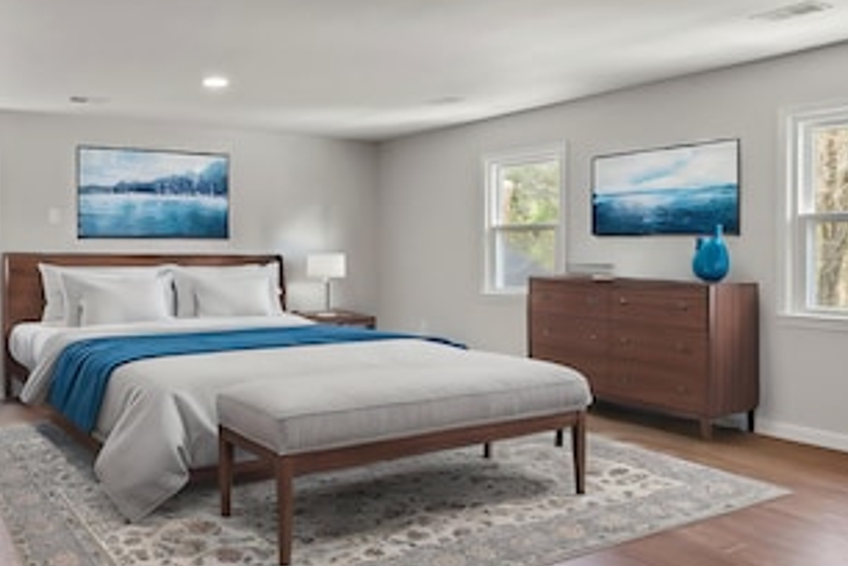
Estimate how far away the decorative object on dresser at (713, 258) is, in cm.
512.9
